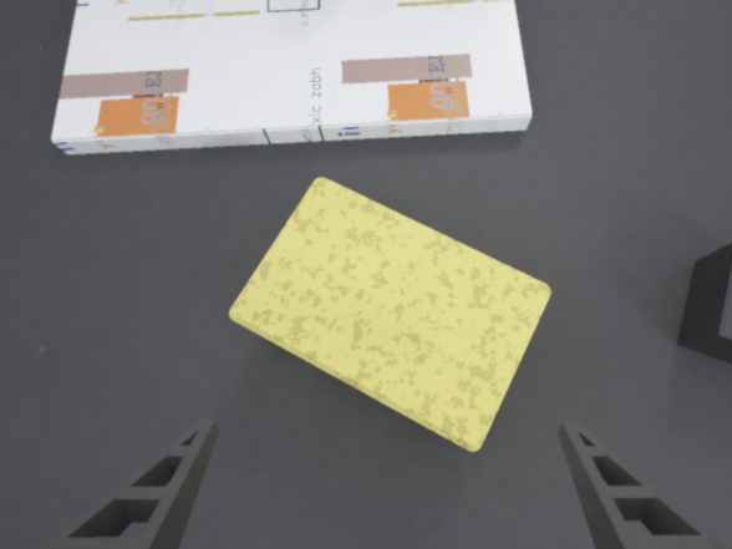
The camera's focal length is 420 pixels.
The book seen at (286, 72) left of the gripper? Yep.
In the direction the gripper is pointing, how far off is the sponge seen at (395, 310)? Roughly 1.8 inches.
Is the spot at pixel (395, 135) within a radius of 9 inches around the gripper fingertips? Yep.
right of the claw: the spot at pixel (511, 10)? Yep.
